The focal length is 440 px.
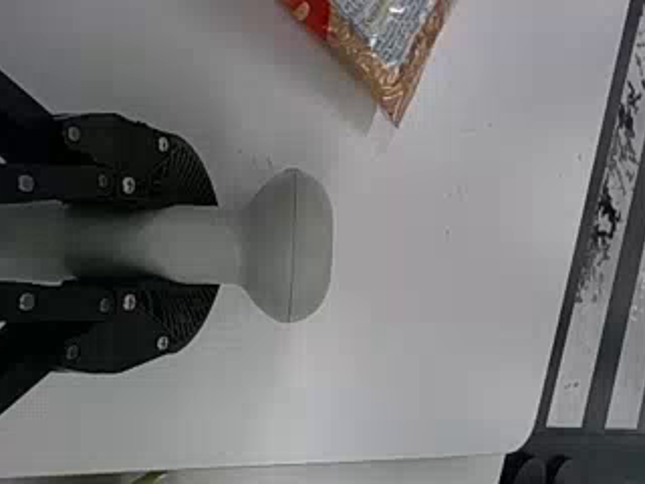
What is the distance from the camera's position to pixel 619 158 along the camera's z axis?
2207 millimetres

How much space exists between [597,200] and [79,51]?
2421 mm

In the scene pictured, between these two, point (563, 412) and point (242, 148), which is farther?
point (563, 412)

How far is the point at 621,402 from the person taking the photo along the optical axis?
253.8 centimetres

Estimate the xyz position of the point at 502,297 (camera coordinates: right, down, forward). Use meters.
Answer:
(0.167, 0.051, 0.395)

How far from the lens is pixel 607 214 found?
2.185m

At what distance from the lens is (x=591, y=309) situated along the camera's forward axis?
217.4 centimetres

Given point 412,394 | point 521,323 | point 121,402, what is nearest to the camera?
point 121,402

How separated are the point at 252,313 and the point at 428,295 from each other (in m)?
0.146

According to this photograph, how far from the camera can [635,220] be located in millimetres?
2402

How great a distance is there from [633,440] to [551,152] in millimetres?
3255

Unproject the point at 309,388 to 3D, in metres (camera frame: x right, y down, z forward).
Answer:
(-0.008, 0.094, 0.281)

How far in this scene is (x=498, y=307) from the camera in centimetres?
39.2

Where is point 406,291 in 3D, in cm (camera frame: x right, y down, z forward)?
(6.2, 3.7, 32.2)

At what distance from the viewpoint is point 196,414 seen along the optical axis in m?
0.242

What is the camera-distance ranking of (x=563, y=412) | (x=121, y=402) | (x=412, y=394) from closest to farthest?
(x=121, y=402)
(x=412, y=394)
(x=563, y=412)

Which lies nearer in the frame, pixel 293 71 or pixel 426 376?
pixel 293 71

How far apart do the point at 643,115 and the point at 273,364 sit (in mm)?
2890

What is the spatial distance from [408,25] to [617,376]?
9.699 feet

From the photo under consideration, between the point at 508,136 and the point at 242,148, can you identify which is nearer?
the point at 242,148

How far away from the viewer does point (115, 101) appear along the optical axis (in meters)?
0.204

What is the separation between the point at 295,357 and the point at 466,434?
208 mm

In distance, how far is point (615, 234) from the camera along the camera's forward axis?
2263 millimetres
